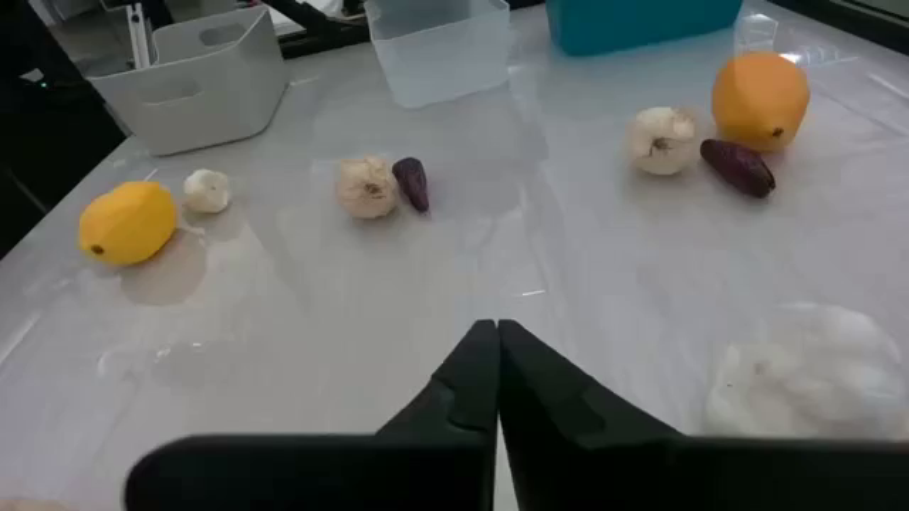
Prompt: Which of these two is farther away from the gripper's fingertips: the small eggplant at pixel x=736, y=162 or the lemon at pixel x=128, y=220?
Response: lemon

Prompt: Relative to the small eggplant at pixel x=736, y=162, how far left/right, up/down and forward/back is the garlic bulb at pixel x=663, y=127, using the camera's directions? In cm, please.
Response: left: 4.0, up: 2.2, forward: 0.5

